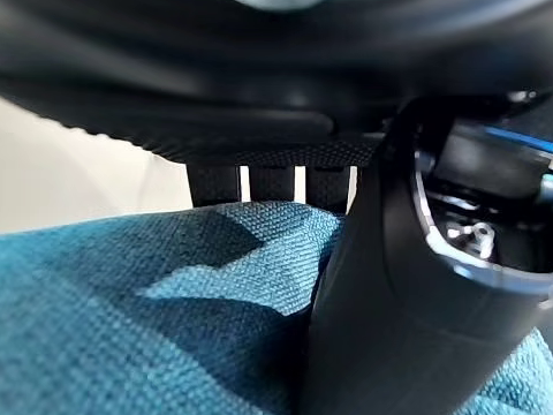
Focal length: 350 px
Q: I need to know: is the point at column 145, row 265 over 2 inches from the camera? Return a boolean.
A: True
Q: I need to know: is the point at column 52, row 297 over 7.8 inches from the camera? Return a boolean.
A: False
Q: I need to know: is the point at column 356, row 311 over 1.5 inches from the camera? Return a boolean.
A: True
